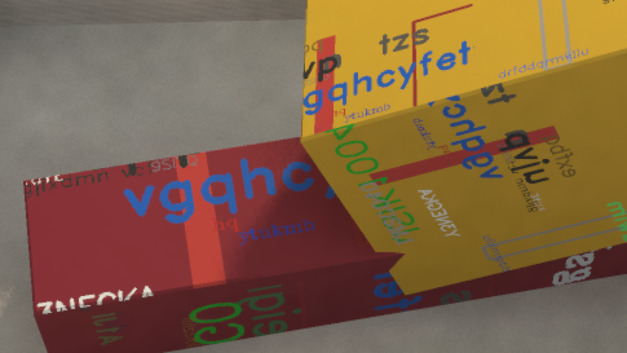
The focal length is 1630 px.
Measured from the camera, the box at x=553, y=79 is forty-one centimetres away.
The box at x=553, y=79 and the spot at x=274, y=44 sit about seventeen centimetres from each other.
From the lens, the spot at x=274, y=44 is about fifty-six centimetres away.
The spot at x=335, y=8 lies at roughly forty-six centimetres from the camera.
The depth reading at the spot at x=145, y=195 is forty-eight centimetres.
